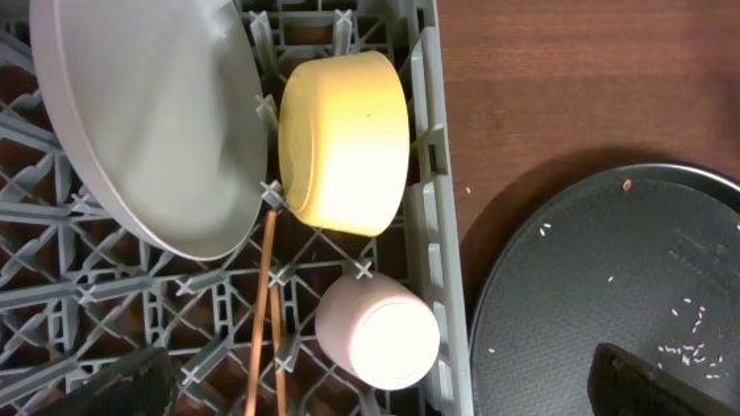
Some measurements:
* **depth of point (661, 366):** 37.2 centimeters
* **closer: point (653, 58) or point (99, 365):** point (99, 365)
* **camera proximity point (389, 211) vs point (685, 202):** point (389, 211)
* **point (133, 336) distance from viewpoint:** 32.1 centimeters
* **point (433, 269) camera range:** 29.3 centimeters
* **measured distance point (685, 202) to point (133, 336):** 48.7 centimeters
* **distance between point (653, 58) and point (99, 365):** 54.6 centimeters
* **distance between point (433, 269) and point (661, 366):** 25.6 centimeters
